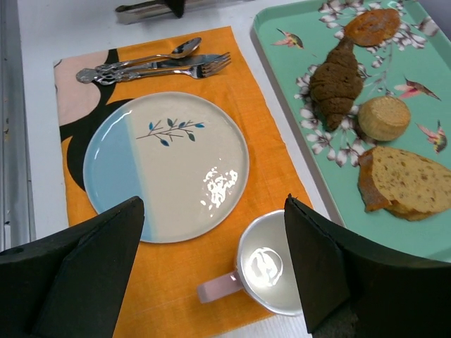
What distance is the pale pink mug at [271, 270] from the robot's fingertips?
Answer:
From the end effector fingertips to the pale pink mug at [271, 270] it is 0.192 metres.
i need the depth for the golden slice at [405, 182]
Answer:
Seen from the camera, the golden slice at [405, 182] lies at a depth of 0.340 metres.
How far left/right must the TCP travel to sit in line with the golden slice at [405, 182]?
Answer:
The horizontal offset in the image from the tool tip to the golden slice at [405, 182] is 0.229 metres to the right.
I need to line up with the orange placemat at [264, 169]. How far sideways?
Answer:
The sideways correction needed to align the end effector with the orange placemat at [264, 169] is 0.056 metres to the right.
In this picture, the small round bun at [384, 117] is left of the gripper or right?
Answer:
Compared with the jaws, the small round bun at [384, 117] is off to the right.
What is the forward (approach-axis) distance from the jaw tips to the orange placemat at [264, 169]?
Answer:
The orange placemat at [264, 169] lies ahead of the gripper tips, along the gripper axis, by 0.149 metres.
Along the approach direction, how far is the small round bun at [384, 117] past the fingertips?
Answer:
The forward offset of the small round bun at [384, 117] from the gripper's fingertips along the approach axis is 0.202 metres.
